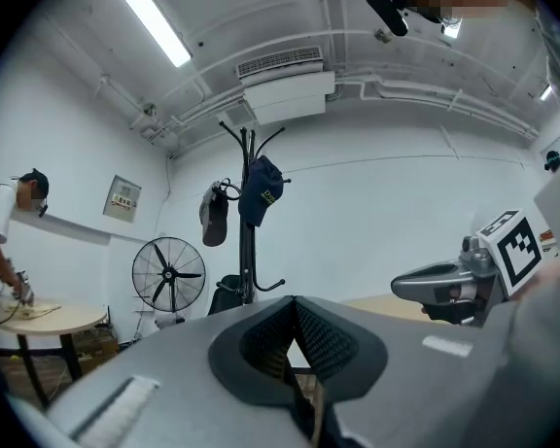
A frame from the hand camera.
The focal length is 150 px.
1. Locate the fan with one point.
x=170, y=272
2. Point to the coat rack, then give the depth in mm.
x=247, y=254, 473 mm
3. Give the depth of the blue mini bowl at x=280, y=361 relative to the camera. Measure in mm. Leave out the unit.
no blue mini bowl in this image
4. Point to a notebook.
not in frame
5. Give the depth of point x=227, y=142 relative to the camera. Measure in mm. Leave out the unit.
1934
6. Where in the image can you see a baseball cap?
x=262, y=191
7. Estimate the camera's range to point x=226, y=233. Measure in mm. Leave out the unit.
631
